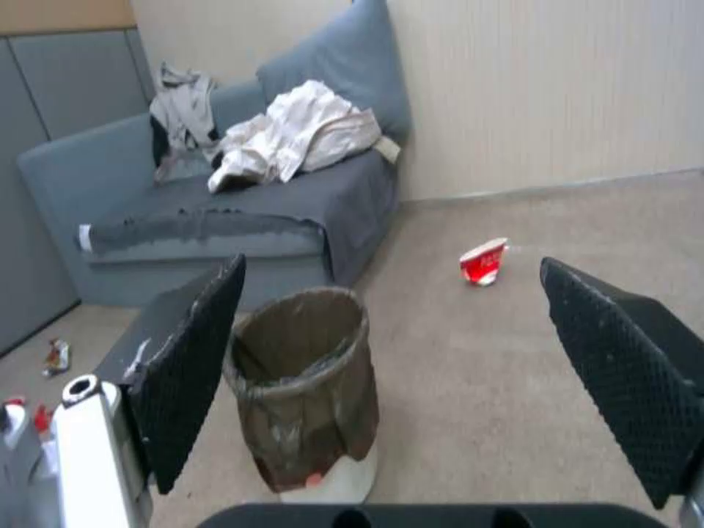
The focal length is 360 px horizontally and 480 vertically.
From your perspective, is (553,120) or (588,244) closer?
(588,244)

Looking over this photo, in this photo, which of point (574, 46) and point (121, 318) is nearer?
point (574, 46)

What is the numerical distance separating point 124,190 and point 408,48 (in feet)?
4.619

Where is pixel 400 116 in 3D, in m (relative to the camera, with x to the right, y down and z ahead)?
(0.196, -0.483, 1.487)

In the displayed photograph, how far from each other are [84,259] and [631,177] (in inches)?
88.43

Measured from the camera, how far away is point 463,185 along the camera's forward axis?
5.205ft

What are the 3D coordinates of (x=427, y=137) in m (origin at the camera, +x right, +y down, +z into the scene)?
(0.326, -0.440, 1.571)

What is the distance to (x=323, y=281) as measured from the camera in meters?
1.078

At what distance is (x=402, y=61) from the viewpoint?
58.99 inches

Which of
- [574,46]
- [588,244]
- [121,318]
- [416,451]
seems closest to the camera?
[416,451]

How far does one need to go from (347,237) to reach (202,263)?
0.539m

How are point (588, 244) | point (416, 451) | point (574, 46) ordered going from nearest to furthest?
point (416, 451) < point (588, 244) < point (574, 46)

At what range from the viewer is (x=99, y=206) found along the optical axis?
162.4cm

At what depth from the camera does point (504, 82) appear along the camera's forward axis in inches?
55.04

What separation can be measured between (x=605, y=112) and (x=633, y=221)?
0.376m

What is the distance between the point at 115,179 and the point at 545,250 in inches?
72.18

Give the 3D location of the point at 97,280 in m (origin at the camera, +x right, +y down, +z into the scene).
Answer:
(-1.135, 0.028, 1.586)

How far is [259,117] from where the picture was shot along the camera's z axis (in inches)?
56.33

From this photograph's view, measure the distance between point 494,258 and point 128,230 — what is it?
1299 mm

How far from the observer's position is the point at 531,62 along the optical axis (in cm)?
134.4

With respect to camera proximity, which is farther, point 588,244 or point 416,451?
point 588,244

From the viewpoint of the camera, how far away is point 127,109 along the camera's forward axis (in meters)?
1.918

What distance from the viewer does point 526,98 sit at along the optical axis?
4.556ft
